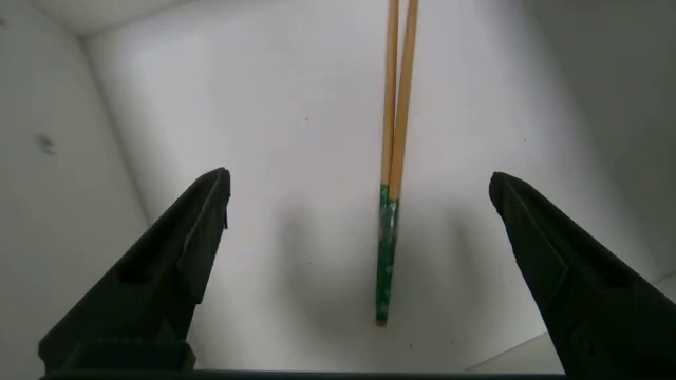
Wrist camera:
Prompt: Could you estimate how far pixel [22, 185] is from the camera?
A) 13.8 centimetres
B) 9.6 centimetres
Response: A

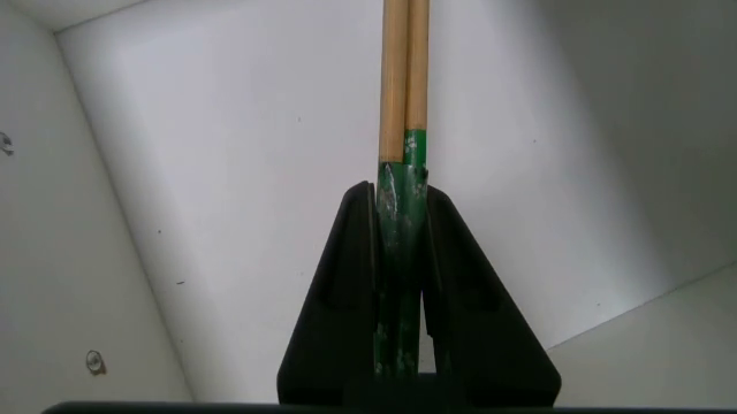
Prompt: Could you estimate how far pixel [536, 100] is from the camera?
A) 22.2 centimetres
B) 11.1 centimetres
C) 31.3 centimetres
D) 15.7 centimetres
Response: A

